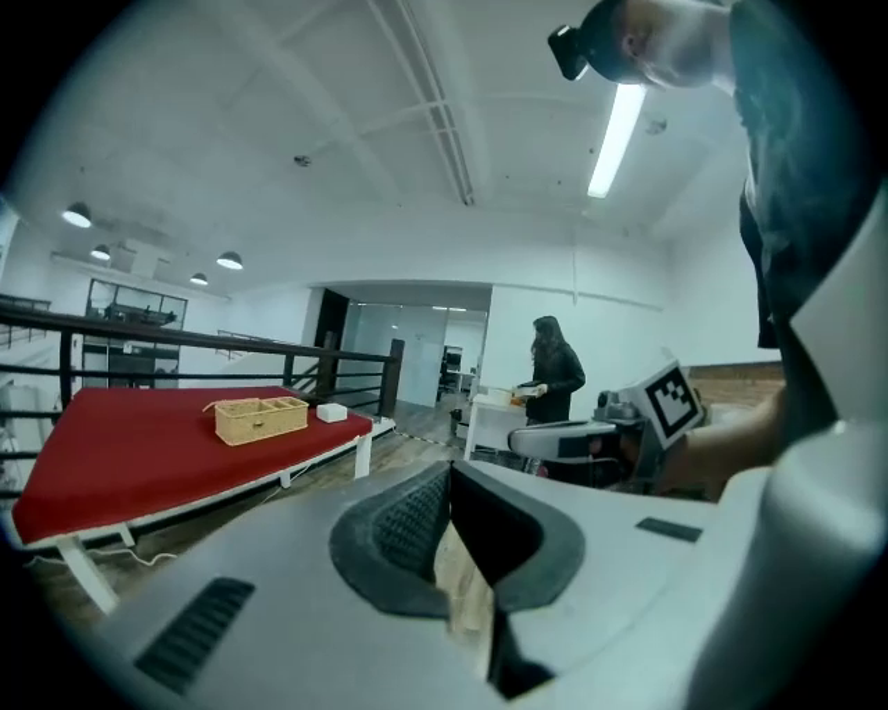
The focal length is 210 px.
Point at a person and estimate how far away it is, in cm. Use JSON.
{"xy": [554, 373], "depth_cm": 171.3}
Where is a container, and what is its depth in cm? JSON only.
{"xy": [260, 418], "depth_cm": 50.0}
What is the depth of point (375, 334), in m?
5.319
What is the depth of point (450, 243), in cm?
278.6
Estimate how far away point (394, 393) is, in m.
3.036
